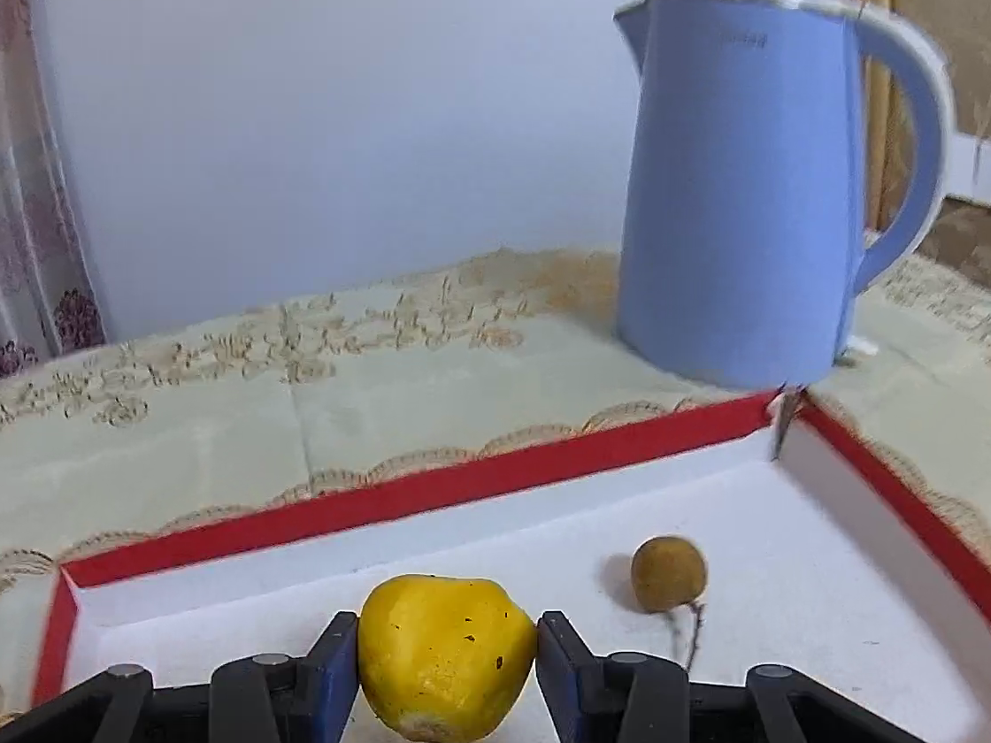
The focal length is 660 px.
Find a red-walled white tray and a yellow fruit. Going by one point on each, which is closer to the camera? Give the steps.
Red-walled white tray: pixel (835, 577), depth ~ 22.6 cm
Yellow fruit: pixel (442, 648), depth ~ 12.6 cm
Compare the depths: 12.6 < 22.6
Answer: yellow fruit
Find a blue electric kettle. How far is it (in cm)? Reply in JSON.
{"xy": [747, 265], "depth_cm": 32.4}
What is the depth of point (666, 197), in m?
0.332
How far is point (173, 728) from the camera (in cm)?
8.9
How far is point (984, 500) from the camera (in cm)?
25.8
